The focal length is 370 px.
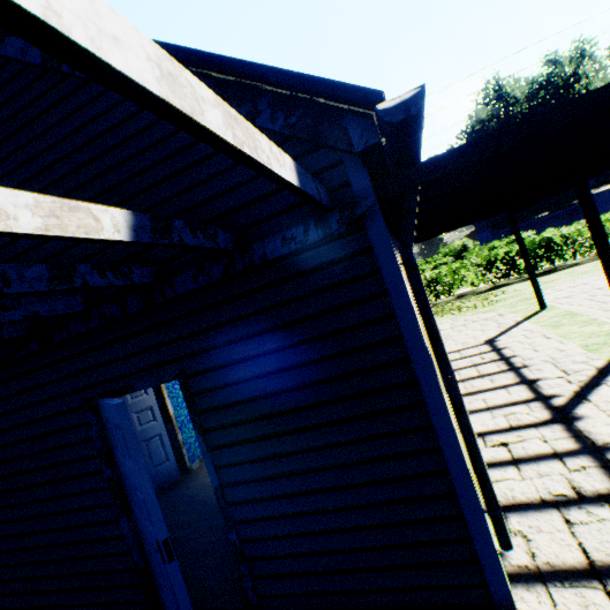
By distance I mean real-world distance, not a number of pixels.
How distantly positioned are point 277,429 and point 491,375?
18.4 feet

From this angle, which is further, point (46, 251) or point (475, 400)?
point (475, 400)

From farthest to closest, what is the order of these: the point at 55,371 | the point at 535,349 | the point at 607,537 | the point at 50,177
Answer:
the point at 535,349 → the point at 55,371 → the point at 50,177 → the point at 607,537

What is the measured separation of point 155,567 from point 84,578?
118 cm

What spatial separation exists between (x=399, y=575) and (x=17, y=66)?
18.3ft

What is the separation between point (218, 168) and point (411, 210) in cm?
161

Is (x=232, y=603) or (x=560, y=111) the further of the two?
(x=232, y=603)

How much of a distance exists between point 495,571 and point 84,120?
16.0ft

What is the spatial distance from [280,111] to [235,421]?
2.40 meters

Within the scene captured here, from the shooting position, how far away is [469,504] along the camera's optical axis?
2.66 meters

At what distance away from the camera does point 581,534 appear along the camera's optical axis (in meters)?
3.11

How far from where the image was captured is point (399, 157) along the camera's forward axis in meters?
2.62

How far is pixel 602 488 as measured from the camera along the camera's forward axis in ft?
11.6

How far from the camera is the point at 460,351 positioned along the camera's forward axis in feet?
31.2

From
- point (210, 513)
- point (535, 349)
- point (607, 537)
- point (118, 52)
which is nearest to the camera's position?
point (118, 52)

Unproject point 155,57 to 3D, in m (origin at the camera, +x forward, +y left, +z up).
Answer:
(0.84, 0.35, 0.58)

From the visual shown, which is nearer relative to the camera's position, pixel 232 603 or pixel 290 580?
pixel 290 580

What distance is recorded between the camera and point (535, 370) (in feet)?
22.1

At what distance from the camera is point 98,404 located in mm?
3500

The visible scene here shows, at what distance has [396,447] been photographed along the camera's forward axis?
2.77m

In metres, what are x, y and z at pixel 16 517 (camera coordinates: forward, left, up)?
(4.03, 3.20, -2.35)

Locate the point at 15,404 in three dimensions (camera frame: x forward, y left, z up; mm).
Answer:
(3857, 3103, -1057)

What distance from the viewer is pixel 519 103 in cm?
6348
